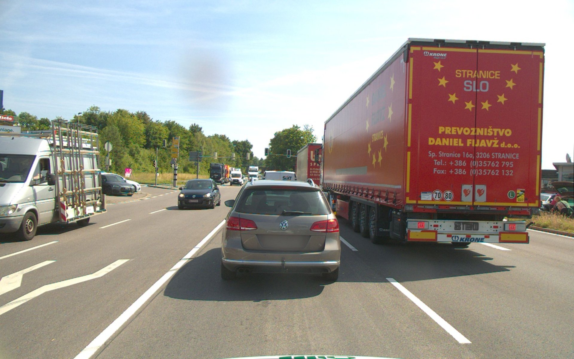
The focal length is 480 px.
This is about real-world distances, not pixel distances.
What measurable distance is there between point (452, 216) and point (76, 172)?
413 inches

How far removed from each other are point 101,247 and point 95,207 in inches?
217

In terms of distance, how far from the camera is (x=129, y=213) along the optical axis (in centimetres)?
2068

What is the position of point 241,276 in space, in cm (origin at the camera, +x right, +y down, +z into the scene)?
(-77, 144, 732)

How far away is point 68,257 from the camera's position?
30.5 ft

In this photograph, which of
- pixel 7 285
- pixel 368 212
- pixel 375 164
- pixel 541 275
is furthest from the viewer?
pixel 368 212

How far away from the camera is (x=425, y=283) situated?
7.19 m

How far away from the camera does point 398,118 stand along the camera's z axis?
9.51m

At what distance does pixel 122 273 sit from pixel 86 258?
1.83 m

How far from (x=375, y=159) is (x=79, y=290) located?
7.18 metres

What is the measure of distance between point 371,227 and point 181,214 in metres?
9.97

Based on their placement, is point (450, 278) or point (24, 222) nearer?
point (450, 278)

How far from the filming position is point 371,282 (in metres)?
7.00

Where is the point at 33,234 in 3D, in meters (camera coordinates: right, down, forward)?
(-6.39, 1.36, 11.94)

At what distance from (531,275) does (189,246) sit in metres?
6.70

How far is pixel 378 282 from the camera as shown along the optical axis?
7.24m

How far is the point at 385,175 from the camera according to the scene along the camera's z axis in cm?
1051

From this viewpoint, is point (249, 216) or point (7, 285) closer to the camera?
point (249, 216)

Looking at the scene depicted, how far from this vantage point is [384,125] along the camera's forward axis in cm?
1067

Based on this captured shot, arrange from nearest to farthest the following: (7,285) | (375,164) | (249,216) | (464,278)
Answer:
(249,216), (7,285), (464,278), (375,164)

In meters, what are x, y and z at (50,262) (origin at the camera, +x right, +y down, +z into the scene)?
(-4.37, 1.48, 8.76)

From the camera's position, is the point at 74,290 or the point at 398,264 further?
the point at 398,264

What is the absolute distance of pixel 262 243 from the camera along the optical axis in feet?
20.9
